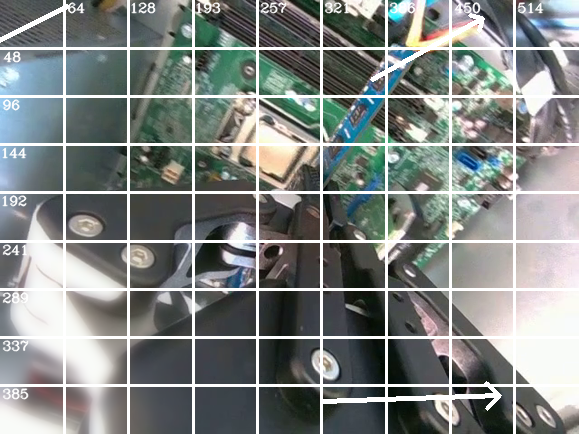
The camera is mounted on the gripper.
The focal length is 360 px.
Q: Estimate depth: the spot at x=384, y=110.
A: Approx. 23.3 centimeters
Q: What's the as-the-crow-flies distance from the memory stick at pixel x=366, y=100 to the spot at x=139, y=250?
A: Approx. 12.0 centimeters
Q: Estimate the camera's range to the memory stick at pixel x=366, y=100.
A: Approx. 15.8 centimeters
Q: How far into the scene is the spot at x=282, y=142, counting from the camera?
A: Approx. 24.6 centimeters
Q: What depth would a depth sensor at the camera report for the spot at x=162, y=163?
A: Approx. 26.5 centimeters
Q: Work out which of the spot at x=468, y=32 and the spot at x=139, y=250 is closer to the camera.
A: The spot at x=139, y=250
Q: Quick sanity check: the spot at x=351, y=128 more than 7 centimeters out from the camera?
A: Yes
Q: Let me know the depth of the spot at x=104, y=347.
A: Approx. 6.6 centimeters
